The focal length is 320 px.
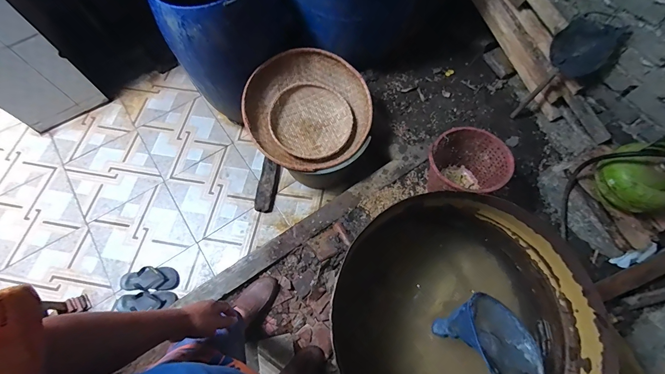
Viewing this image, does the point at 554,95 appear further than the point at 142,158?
No

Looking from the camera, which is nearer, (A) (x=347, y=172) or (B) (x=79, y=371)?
(B) (x=79, y=371)

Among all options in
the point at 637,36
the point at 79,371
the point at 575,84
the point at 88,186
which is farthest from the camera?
the point at 88,186

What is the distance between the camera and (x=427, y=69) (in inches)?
65.59

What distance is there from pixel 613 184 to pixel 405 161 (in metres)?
0.780

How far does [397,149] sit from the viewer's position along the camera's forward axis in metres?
1.518

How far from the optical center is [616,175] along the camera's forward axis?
118.9 cm

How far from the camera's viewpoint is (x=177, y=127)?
1792 millimetres

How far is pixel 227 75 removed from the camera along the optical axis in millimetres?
1416

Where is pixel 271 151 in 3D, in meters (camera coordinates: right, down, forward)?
(-0.256, -0.149, 1.334)

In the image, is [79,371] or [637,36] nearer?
[79,371]

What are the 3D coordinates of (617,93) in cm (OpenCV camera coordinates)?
(115.7, -38.1, 128.1)

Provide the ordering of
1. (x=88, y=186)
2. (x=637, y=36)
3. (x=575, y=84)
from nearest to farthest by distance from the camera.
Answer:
(x=637, y=36) → (x=575, y=84) → (x=88, y=186)

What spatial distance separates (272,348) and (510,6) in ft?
5.992

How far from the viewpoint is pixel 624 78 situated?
1.238 m

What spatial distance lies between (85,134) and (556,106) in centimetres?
246.1

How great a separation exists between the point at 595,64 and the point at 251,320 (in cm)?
171.7

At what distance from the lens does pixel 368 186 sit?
4.697 feet

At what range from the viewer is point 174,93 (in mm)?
1868

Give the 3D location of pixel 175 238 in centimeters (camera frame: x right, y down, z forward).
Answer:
(-76.0, 24.9, 152.8)

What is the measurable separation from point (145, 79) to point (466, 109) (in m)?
1.890

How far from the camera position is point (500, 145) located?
1230mm

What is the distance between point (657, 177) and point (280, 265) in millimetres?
1387
